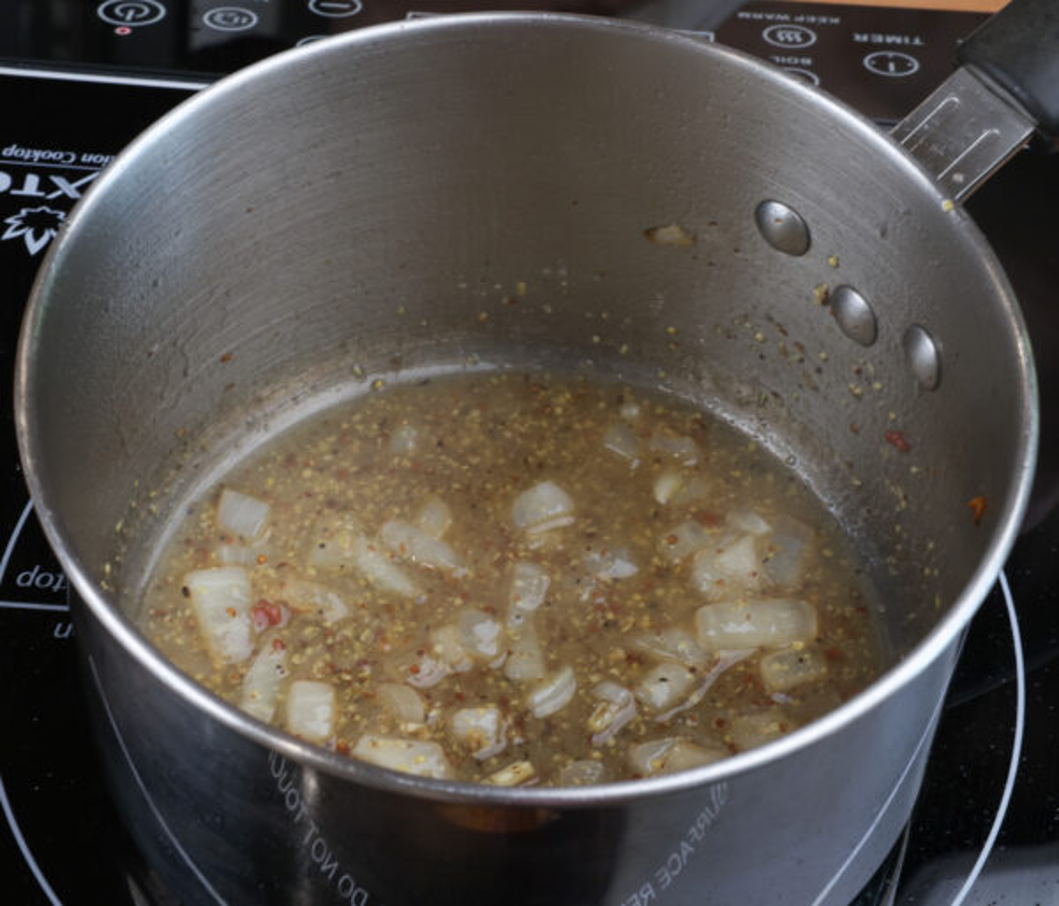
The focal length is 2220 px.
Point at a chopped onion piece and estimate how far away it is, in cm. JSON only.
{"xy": [756, 624], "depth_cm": 45.1}
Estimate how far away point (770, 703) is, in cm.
43.8
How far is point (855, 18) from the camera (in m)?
0.529
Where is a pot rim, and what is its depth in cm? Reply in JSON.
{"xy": [480, 790], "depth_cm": 32.3}
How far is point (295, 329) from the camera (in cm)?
49.5
